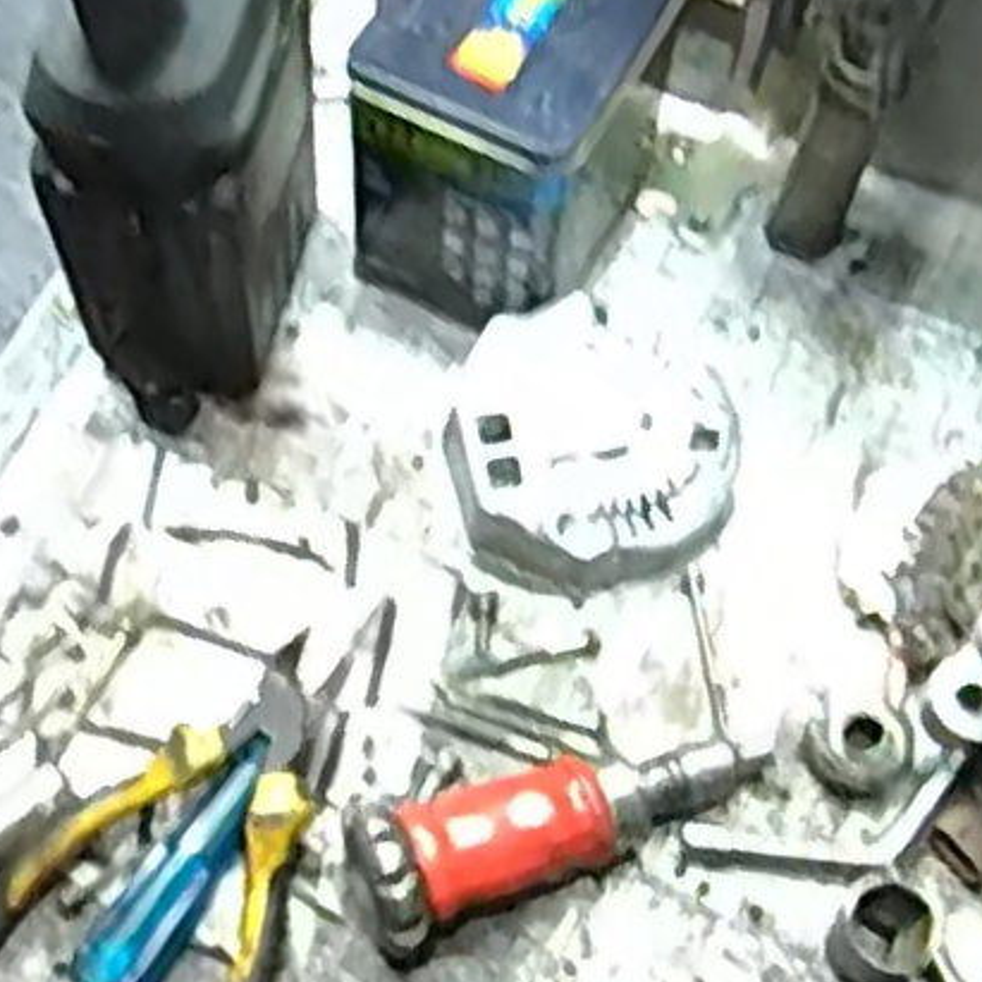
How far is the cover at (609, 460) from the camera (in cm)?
61.0
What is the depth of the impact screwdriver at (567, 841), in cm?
53.7
